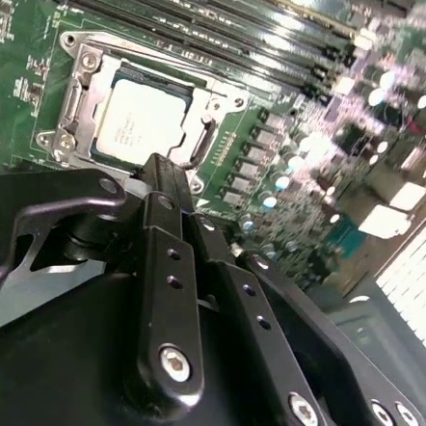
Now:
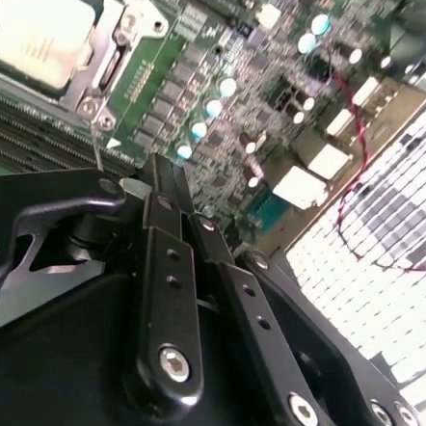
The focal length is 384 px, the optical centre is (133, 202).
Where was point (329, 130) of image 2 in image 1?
[400, 164]
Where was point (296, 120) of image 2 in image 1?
[371, 162]
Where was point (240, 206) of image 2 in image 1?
[320, 237]
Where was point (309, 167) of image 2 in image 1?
[391, 203]
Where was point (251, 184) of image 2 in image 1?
[332, 220]
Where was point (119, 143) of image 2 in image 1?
[207, 201]
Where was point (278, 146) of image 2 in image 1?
[352, 182]
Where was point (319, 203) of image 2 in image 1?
[402, 232]
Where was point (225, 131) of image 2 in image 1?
[302, 177]
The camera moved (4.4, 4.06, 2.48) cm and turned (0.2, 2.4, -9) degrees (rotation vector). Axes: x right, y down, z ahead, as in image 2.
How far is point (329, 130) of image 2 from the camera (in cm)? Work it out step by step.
Same point in image 1: (400, 164)
Lens distortion: too large to triangulate
Depth by eye ≈ 19.4 cm
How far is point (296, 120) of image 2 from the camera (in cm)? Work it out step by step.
Same point in image 1: (371, 162)
Lens distortion: small
Corrected for the turn = (371, 162) rotated by (-0.2, -2.4, 9) degrees = (352, 200)
Disparity in y = 200 − 120 = 80 px
Pixels from centre = 200 − 202 = -2 px
Depth = (focal length × move down − pixels from centre × move ahead) / disparity = (384 × 4.06 − (-2) × 2.48) / 80 = (1559.04 − (-4.96)) / 80 = 1564 / 80 = 19.6 cm
